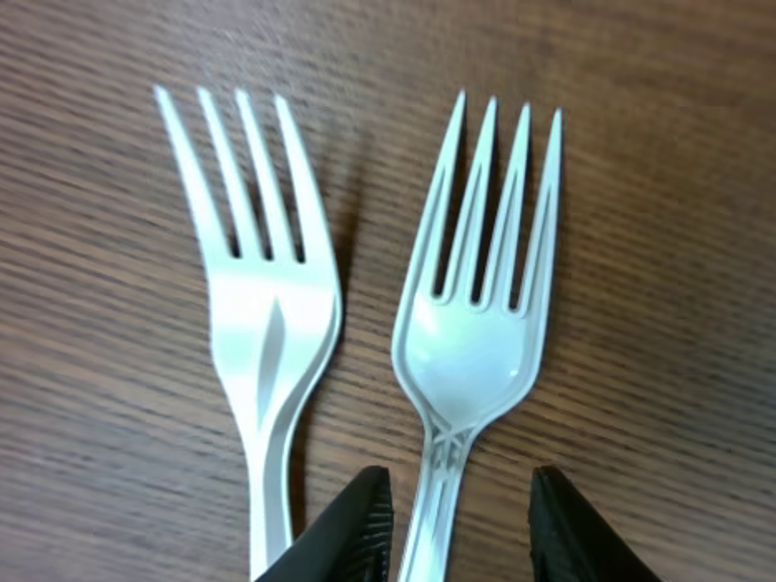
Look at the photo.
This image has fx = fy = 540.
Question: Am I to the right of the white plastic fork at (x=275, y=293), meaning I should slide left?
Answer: yes

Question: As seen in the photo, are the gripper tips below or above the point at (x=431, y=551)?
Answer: above

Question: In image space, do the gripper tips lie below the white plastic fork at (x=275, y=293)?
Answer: yes

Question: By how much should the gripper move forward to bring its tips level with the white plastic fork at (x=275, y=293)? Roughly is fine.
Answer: 3 centimeters

